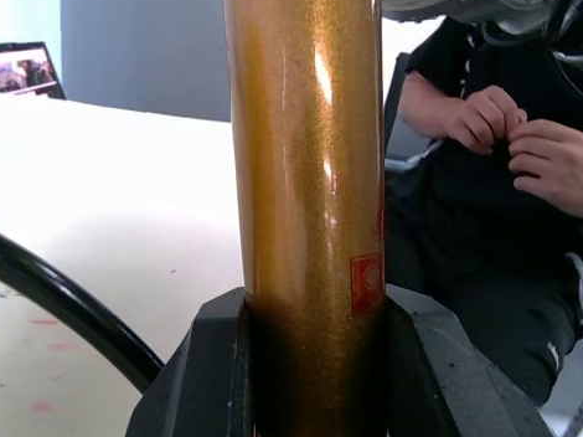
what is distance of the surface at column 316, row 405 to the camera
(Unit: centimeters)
8.0

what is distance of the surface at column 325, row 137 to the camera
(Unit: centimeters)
8.0

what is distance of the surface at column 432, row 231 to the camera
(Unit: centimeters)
88.3

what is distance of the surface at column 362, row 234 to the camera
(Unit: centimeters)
8.2

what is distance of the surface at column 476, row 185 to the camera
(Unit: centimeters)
85.8

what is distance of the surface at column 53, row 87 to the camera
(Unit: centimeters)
90.7

